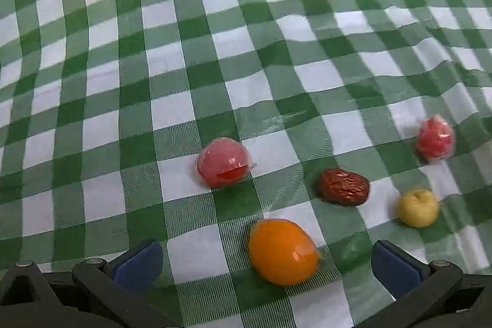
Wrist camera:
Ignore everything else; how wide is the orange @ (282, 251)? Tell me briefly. Width-wise, the orange @ (282, 251) comes in at 1.5 inches.
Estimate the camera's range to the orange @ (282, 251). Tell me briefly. Measured from the camera, the orange @ (282, 251) is 6.4 inches away.
